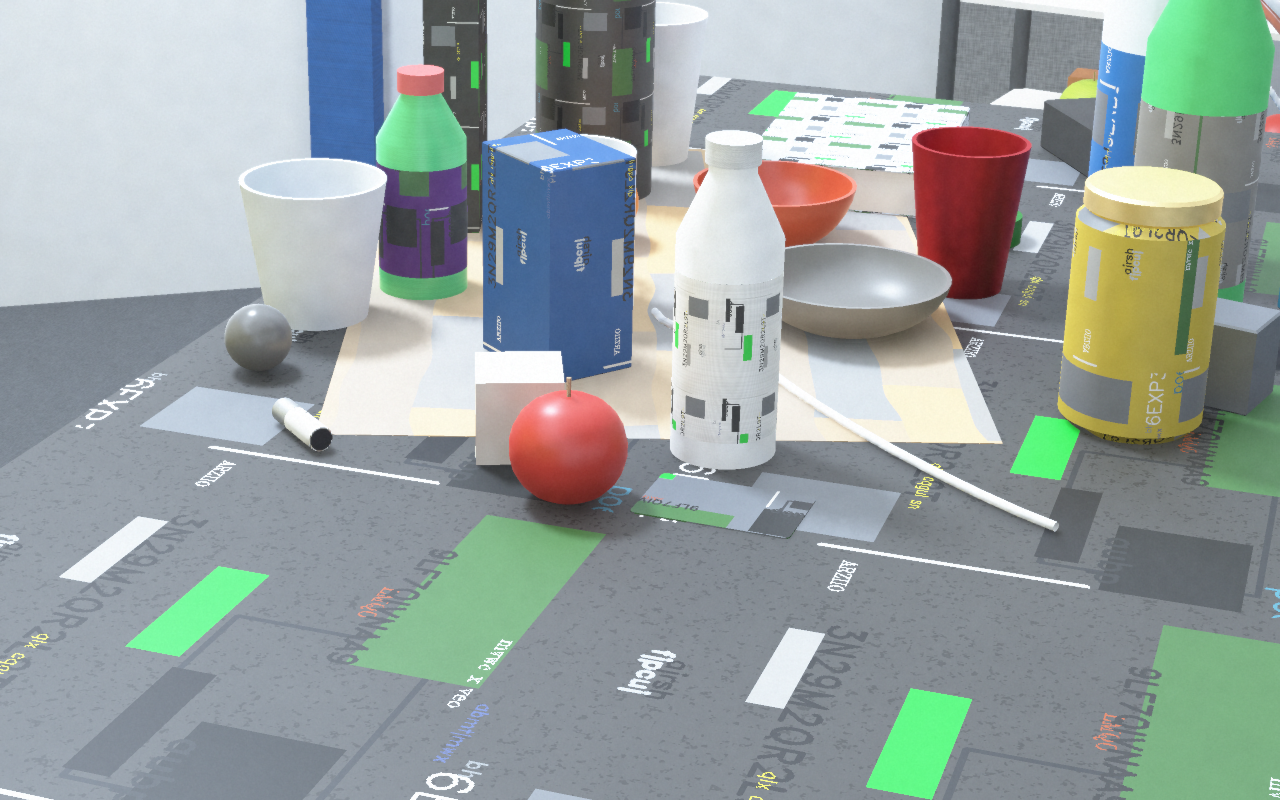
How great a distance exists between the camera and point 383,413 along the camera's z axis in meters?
1.28

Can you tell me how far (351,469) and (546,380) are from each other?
11.5 centimetres

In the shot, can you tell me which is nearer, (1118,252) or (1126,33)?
(1118,252)

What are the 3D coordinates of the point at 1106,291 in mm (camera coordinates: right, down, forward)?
(256, -60, 1237)

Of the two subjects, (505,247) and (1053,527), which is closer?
(1053,527)

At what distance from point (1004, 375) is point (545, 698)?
48.1 cm

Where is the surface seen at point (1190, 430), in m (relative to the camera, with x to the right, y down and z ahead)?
(0.310, 0.017, 1.269)

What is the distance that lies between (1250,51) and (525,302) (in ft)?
1.50

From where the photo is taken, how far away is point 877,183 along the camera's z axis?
165.6 cm

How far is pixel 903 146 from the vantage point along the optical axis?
5.618 feet

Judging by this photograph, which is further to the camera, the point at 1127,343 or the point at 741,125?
the point at 741,125

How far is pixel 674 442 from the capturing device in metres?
1.23

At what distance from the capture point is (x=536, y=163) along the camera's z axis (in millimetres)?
1293

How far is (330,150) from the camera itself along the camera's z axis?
4007mm

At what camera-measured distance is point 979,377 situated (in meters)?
1.36

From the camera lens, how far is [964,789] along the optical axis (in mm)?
922

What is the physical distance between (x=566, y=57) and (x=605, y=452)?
0.56 meters
